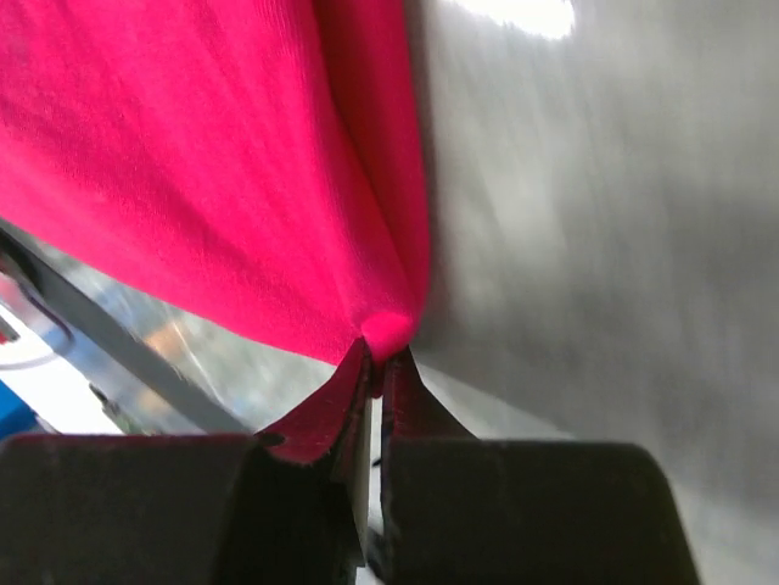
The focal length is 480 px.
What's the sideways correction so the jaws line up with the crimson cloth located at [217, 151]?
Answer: left 0.046 m
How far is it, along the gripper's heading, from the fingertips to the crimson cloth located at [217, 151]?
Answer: 0.034 m
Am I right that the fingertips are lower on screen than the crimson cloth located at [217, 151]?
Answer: yes
